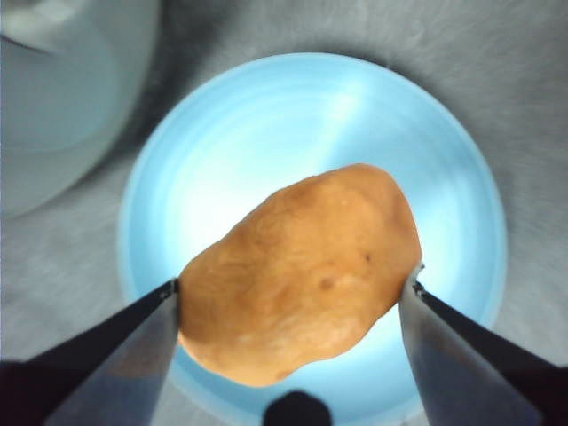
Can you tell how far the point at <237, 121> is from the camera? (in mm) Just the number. 223
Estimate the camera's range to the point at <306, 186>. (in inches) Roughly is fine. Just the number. 5
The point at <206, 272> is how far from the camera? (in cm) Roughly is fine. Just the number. 12
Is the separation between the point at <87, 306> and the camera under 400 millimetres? yes
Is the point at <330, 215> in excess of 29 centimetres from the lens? no
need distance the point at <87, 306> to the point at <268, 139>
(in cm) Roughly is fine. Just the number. 16
